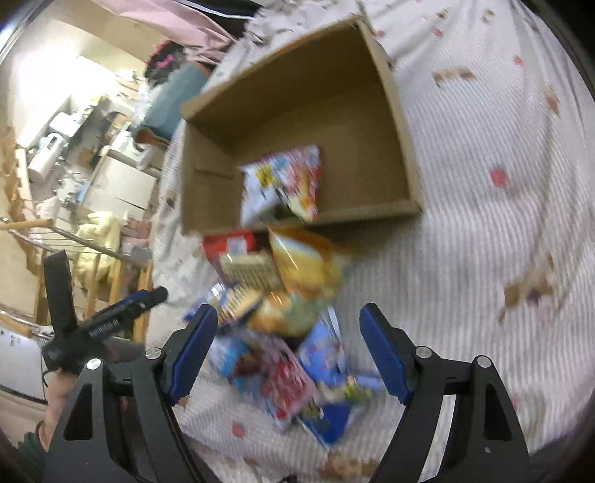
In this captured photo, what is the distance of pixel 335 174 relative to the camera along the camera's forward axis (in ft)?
0.831

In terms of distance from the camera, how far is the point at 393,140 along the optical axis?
0.688 ft

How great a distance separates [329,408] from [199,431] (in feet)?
0.787

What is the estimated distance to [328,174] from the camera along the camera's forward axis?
0.850 feet

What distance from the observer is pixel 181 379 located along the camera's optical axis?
66 mm

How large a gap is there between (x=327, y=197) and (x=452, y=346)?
203 millimetres

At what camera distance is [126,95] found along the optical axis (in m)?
1.861

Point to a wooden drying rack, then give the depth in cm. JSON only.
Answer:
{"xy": [93, 267], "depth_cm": 136.7}

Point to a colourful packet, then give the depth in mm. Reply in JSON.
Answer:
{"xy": [286, 182], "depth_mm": 233}

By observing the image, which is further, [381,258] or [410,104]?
[410,104]

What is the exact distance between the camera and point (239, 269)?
0.205 metres

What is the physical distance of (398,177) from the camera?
208mm

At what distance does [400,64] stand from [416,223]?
28.8 centimetres

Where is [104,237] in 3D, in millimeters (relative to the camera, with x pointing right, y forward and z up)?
(-1729, 1649, 88)

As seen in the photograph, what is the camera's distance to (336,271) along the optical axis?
188 mm

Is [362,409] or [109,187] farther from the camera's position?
[109,187]

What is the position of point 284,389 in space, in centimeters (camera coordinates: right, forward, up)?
(-0.3, 17.7, -12.8)

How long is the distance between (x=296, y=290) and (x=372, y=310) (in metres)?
0.080

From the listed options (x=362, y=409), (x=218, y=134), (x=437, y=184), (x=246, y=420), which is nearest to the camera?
(x=362, y=409)
